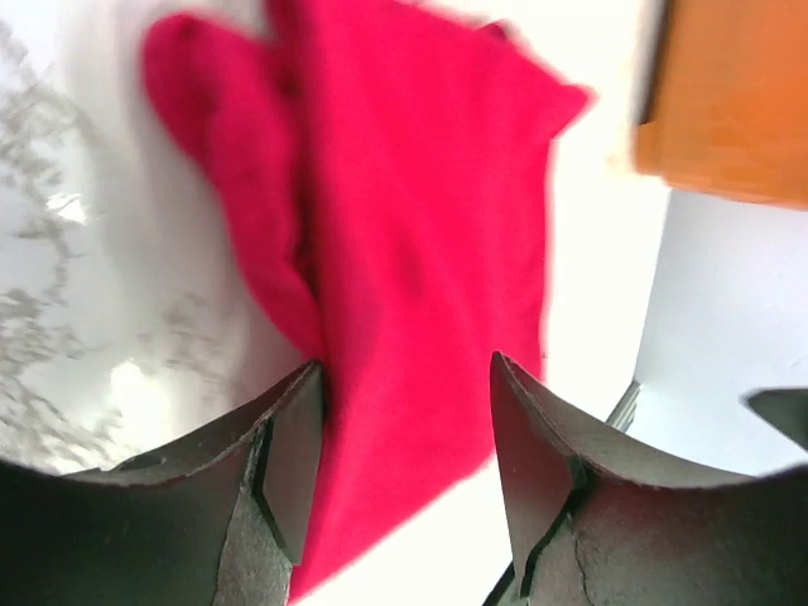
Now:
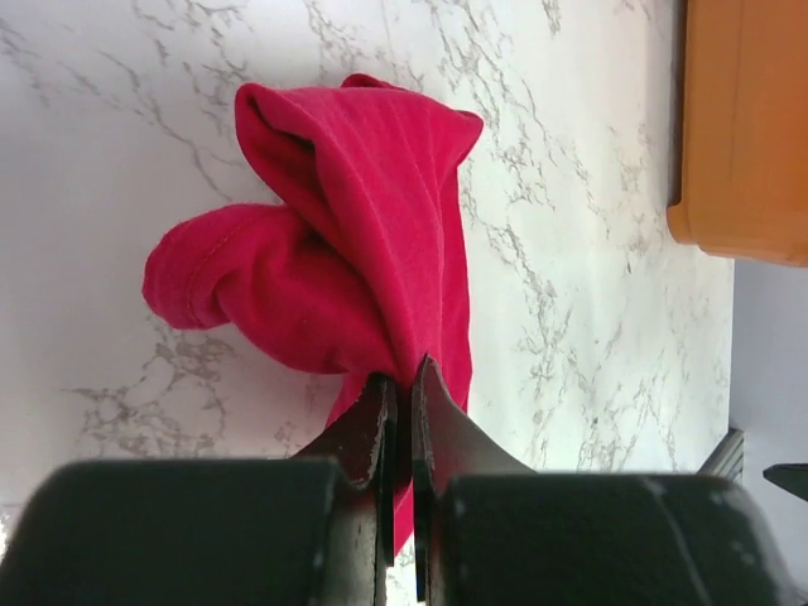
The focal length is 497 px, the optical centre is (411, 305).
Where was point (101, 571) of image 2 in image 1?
on the gripper
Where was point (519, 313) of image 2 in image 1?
hidden
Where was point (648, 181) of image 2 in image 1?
[629, 86]
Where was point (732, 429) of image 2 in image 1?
[633, 381]
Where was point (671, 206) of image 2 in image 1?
[640, 125]
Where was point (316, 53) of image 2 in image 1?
out of view
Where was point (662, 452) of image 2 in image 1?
[588, 398]
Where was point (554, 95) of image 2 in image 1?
out of view
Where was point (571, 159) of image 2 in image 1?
[576, 20]
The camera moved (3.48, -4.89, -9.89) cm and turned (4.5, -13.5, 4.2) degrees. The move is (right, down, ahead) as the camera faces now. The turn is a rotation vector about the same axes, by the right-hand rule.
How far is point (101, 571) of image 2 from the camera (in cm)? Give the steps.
Same point in image 1: it moves with the camera, so can't triangulate
Depth by eye ≈ 3.0 cm
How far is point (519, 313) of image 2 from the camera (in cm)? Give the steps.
Same point in image 1: hidden, so can't triangulate
Depth by eye ≈ 36.9 cm
